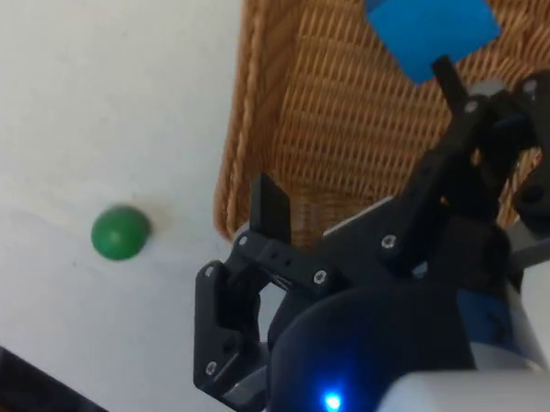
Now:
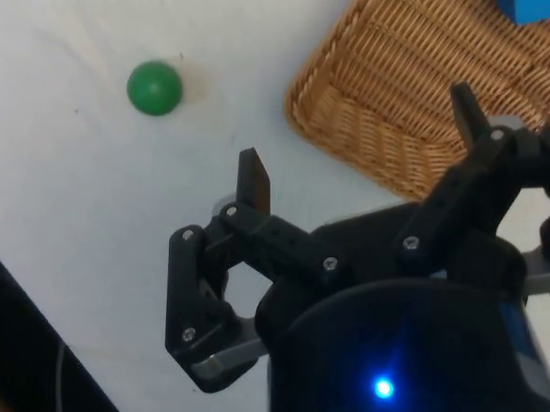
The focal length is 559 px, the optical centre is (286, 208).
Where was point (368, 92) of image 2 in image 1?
[317, 176]
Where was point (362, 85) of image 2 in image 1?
[307, 172]
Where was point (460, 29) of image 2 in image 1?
[384, 88]
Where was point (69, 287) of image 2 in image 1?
[146, 404]
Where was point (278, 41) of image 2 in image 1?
[211, 155]
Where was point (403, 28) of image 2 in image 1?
[320, 107]
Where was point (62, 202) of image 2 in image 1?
[103, 339]
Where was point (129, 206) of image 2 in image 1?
[158, 329]
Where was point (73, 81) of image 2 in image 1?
[58, 243]
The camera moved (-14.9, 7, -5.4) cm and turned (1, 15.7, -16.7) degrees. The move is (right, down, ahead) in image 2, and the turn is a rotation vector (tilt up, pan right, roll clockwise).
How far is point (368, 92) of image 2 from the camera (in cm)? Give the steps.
Same point in image 1: (317, 176)
Lens distortion: small
Without the rotation = (317, 176) rotated by (-1, -15.7, 16.7) degrees = (171, 173)
Shift in x = 171 - 368 = -197 px
Pixels from centre = 171 - 286 = -115 px
Depth = (focal length · move right - pixels from centre · move ahead) / shift = (559 · (-14.9) - (-115) · (-5.4)) / (-197) = (-8329.1 - 621) / (-197) = -8950.1 / (-197) = 45.4 cm
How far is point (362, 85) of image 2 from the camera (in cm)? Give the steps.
Same point in image 1: (307, 172)
Lens distortion: small
Without the rotation = (307, 172) rotated by (-1, -15.7, 16.7) degrees = (162, 166)
Shift in x = 162 - 362 = -200 px
Pixels from centre = 162 - 286 = -124 px
Depth = (focal length · move right - pixels from centre · move ahead) / shift = (559 · (-14.9) - (-124) · (-5.4)) / (-200) = (-8329.1 - 669.6) / (-200) = -8998.7 / (-200) = 45.0 cm
